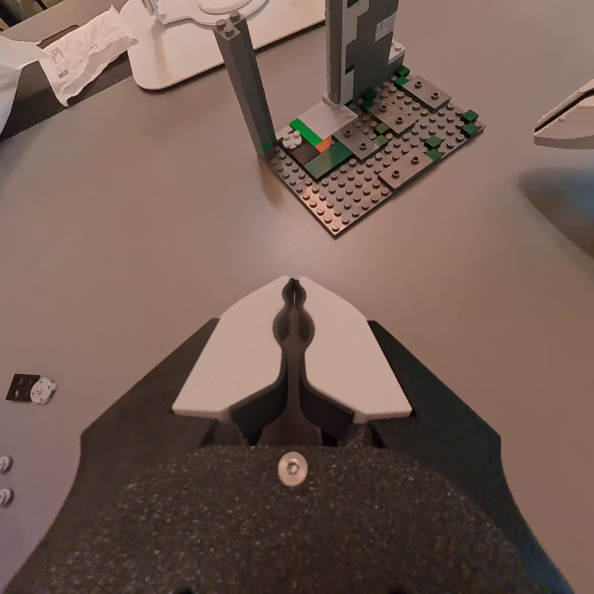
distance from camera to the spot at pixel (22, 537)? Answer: ~0.136 metres.
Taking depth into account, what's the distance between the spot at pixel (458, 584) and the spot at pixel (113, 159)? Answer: ~0.300 metres.
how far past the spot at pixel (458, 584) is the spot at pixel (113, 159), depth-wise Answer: ~0.177 metres.
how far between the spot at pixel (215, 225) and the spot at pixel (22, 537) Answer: ~0.208 metres.
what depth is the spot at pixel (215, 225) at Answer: ~0.180 metres.
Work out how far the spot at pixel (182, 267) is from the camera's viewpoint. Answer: ~0.173 metres.
